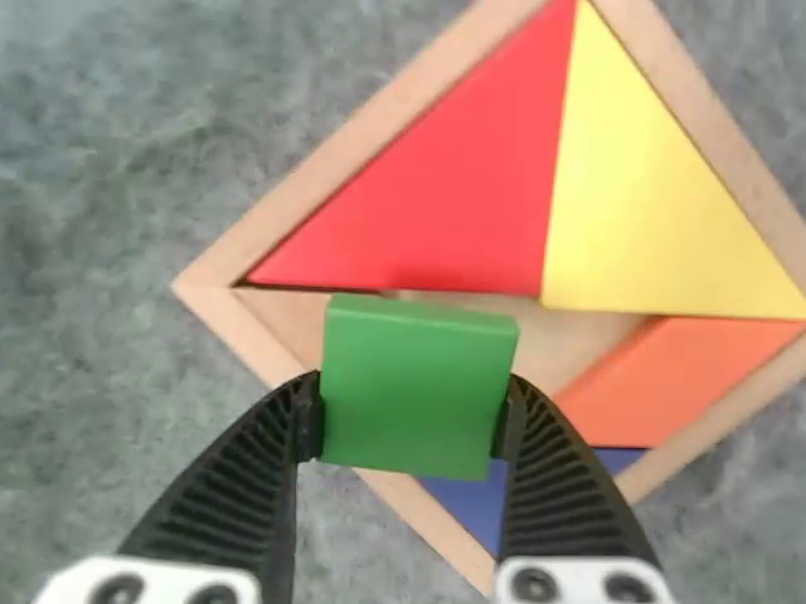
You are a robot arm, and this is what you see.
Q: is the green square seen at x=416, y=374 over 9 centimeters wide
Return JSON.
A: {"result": false}
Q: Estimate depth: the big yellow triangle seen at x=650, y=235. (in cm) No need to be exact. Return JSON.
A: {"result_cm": 14}
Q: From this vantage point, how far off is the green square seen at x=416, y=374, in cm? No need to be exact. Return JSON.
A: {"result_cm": 11}
